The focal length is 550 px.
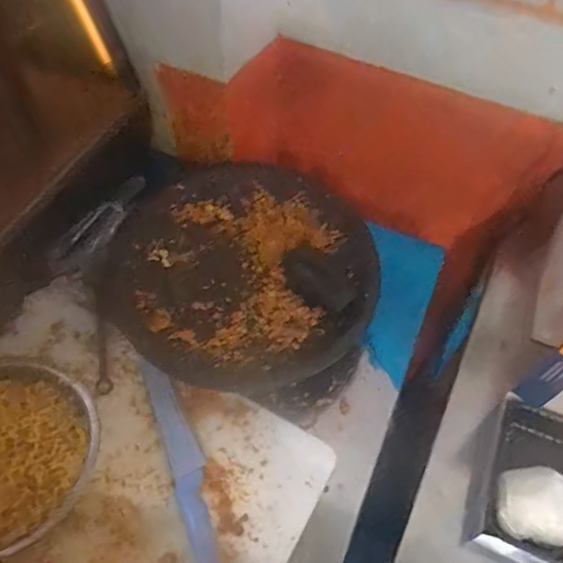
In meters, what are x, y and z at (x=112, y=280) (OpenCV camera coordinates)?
(-0.216, -0.002, 0.697)

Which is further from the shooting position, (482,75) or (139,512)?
(482,75)

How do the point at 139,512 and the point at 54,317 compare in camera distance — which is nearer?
the point at 139,512

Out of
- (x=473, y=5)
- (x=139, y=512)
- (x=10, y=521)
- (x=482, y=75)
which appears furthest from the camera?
(x=482, y=75)

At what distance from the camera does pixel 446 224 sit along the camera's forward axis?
95.4 centimetres

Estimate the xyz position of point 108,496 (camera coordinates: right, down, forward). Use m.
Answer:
(-0.185, 0.230, 0.584)

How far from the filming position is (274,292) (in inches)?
27.19

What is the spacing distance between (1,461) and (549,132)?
2.574 feet

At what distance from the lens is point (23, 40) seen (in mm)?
460

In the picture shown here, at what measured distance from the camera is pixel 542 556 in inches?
22.40

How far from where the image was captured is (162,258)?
27.67 inches

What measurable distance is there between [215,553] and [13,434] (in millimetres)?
238

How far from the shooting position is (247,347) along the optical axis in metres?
0.64

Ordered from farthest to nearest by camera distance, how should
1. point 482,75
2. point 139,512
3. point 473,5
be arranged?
point 482,75, point 473,5, point 139,512

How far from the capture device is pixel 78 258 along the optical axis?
70.3 centimetres

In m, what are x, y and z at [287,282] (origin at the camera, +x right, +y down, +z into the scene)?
(0.008, 0.002, 0.698)

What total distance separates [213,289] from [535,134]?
19.74 inches

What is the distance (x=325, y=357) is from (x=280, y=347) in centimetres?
5.6

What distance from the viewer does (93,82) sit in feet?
2.22

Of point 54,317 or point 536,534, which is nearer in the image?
point 536,534

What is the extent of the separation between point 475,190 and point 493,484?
0.49 m

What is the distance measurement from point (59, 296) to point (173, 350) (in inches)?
6.97

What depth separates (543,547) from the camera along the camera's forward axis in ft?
1.88
